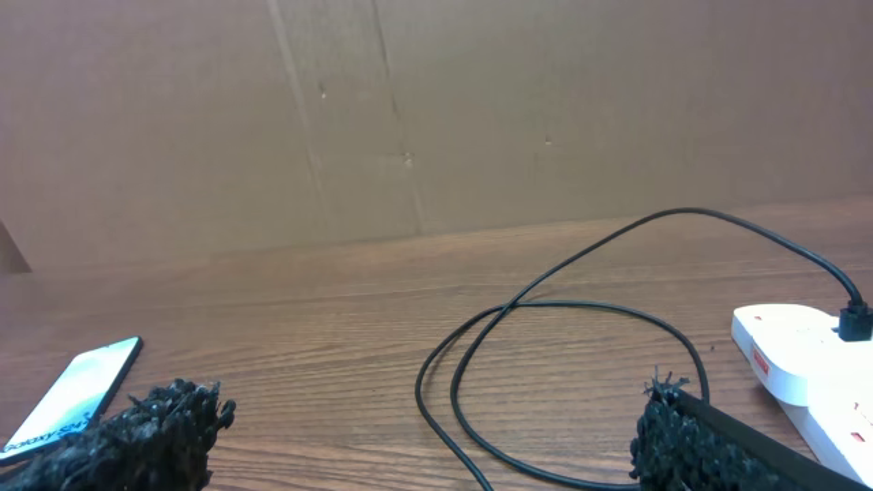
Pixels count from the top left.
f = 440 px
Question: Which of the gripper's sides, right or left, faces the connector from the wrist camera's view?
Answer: right

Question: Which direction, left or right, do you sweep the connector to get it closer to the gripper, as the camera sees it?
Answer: left

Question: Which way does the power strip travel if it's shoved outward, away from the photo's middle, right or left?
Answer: right

